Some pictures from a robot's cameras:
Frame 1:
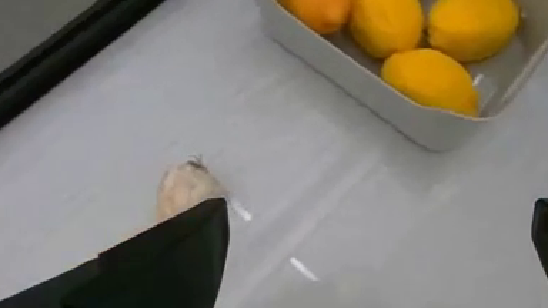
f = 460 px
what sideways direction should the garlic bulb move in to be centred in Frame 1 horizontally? right
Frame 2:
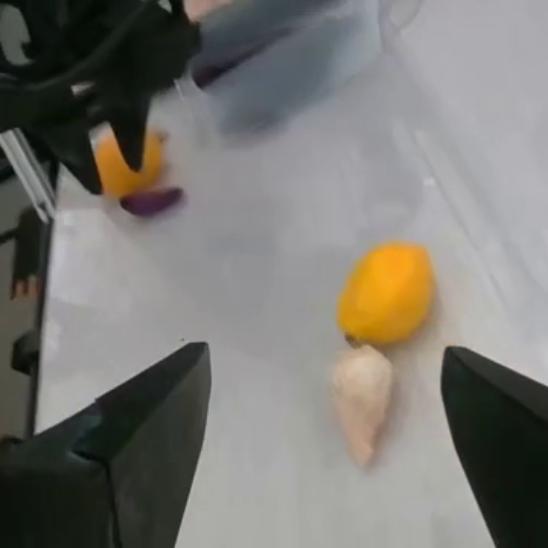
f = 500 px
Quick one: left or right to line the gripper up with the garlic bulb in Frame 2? right
